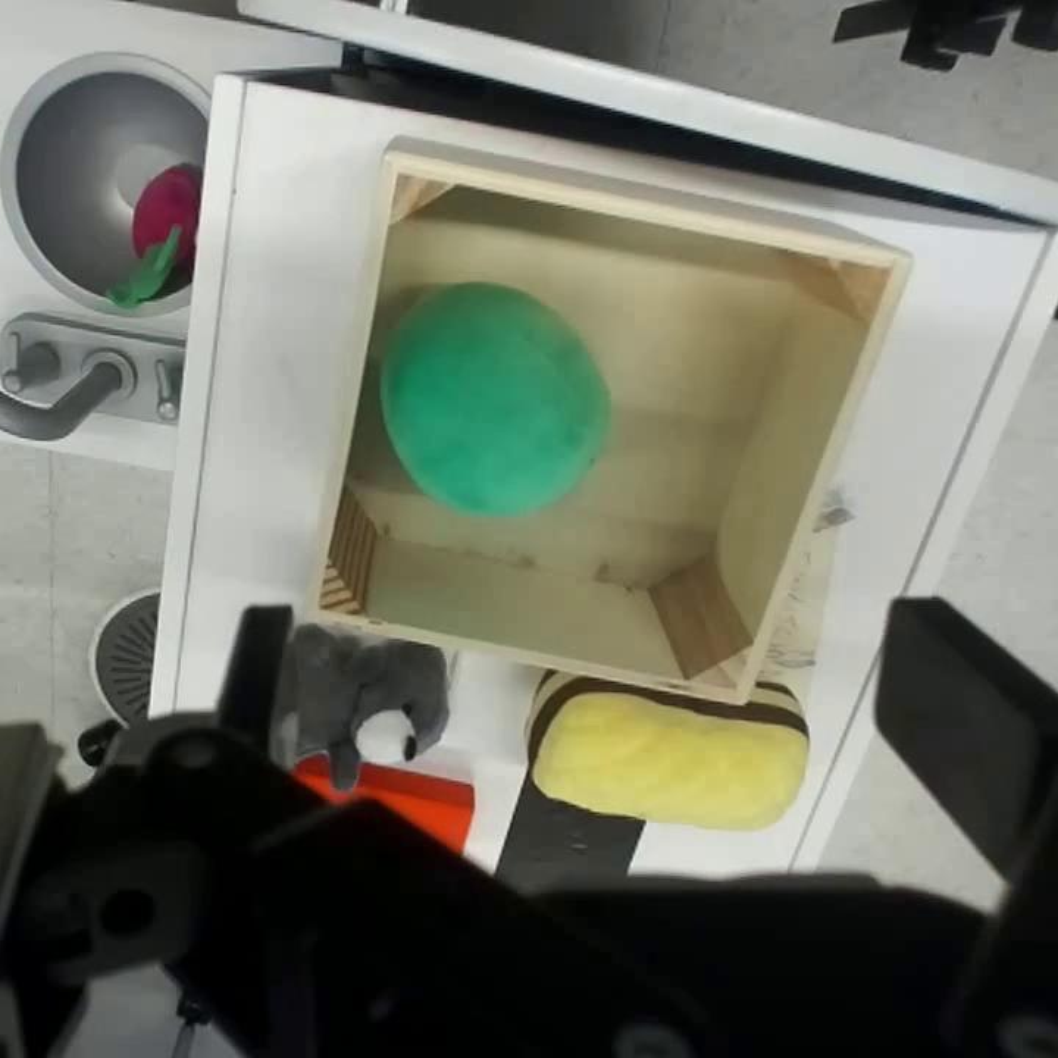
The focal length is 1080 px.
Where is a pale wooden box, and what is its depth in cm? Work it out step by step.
Location: (723, 296)
Endpoints: (554, 668), (648, 186)
Span in pixels = sqrt((648 - 554)**2 + (668 - 186)**2) = 491 px
True span ~ 13.5 cm
Distance = focal length * true span / span in pixels = 1080 * 13.5 / 491 = 29.7 cm
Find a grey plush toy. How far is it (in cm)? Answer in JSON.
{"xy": [363, 707], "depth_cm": 36.4}
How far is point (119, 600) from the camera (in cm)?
132.4
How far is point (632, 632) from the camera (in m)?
0.335
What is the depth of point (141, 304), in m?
0.719
